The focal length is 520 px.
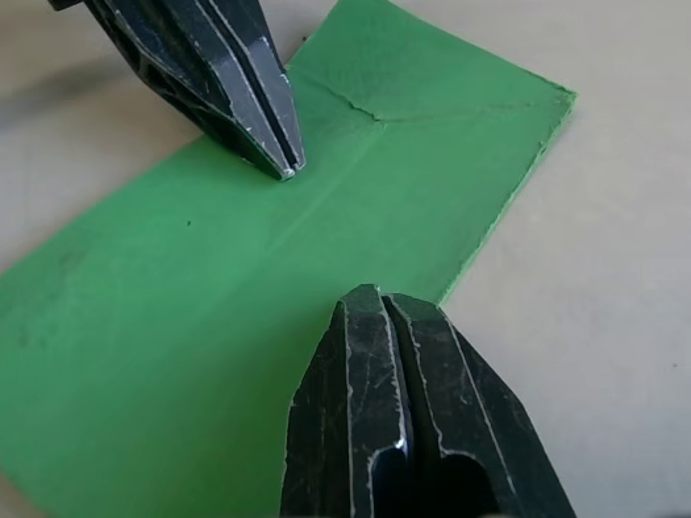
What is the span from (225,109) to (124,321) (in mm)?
49

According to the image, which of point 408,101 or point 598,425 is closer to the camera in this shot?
point 598,425

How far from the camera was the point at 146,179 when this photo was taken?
0.124 m

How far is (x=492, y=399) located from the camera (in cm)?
6.7

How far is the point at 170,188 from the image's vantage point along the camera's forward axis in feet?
0.399

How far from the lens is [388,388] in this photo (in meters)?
0.065

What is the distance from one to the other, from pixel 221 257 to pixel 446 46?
0.088m

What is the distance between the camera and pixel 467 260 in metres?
0.113

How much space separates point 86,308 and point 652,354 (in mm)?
114

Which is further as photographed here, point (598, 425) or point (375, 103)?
point (375, 103)

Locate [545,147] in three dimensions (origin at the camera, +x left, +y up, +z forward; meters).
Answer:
(-0.050, 0.028, 0.127)

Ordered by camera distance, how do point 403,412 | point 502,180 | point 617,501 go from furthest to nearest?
point 502,180 > point 617,501 > point 403,412

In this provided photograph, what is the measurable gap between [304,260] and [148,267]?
3.3cm

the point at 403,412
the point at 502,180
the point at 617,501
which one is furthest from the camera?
the point at 502,180

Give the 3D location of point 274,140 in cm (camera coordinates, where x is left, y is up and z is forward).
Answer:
(1.6, 2.7, 11.6)

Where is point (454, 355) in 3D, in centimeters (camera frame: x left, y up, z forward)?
(-1.5, -1.3, 7.2)

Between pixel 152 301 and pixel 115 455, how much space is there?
0.097ft

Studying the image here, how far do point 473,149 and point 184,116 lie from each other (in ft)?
0.232

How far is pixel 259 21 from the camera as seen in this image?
11.3 cm

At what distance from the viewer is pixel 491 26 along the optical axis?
149 mm

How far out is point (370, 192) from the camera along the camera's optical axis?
120mm

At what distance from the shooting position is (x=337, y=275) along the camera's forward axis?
110 millimetres

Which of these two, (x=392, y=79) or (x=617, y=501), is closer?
(x=617, y=501)
